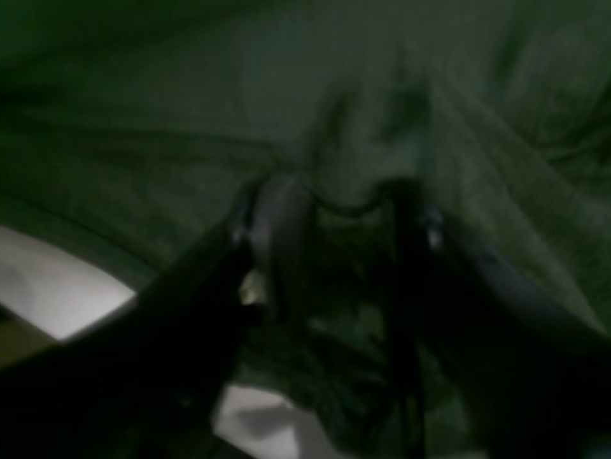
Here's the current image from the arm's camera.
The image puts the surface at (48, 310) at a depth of 26.5 cm.
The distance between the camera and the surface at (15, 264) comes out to 27.1 cm.
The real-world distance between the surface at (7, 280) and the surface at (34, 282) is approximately 2.3 cm.
